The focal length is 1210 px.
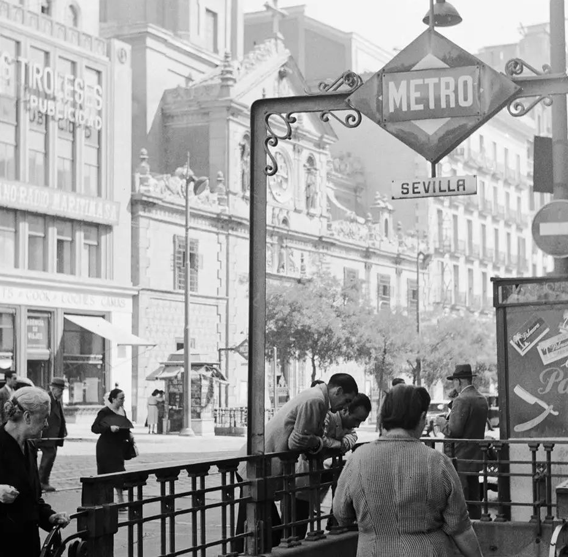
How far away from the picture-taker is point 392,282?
69.8 metres

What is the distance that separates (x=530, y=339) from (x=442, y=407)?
32.3m

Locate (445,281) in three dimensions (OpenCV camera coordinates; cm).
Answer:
(1025, 21, 7677)

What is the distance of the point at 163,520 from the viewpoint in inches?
296

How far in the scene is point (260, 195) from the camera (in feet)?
32.5

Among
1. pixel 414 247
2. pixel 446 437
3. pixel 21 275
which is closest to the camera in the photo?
pixel 446 437

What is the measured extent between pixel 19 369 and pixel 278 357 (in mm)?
14778

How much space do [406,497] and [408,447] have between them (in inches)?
9.4

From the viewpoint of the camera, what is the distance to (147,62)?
5756 cm

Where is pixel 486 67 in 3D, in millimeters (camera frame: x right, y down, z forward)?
(1480, -1539, 8861)

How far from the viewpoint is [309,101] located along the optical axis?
9.52 m

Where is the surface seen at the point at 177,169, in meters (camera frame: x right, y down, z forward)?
(-4.57, -4.69, 52.51)

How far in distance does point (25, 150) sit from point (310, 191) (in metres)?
22.5

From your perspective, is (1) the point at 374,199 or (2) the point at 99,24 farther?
(1) the point at 374,199

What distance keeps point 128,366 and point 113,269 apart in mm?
3917

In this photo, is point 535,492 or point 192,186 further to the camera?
point 192,186

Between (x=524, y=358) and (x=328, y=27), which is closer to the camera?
(x=524, y=358)

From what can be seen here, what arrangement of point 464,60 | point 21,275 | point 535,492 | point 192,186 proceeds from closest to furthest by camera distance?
point 464,60, point 535,492, point 21,275, point 192,186

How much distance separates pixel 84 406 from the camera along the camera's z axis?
148ft

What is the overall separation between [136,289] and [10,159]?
8.17m

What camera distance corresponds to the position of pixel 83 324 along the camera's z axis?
45786 mm

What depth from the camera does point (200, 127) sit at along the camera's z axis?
58173 millimetres

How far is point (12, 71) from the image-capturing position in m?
43.4
